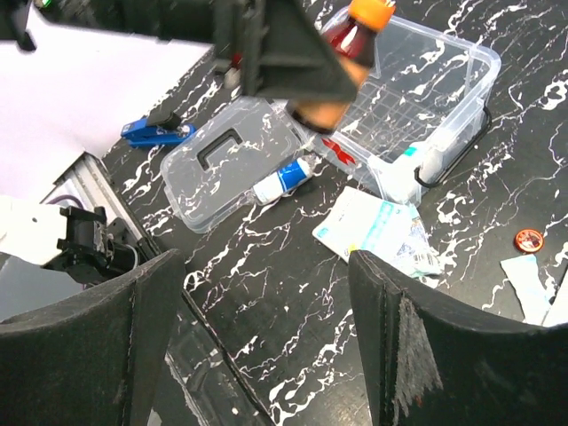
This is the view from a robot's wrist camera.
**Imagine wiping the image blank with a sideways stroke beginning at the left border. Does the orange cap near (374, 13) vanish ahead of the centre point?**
no

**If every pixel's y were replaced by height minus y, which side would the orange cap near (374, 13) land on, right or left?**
right

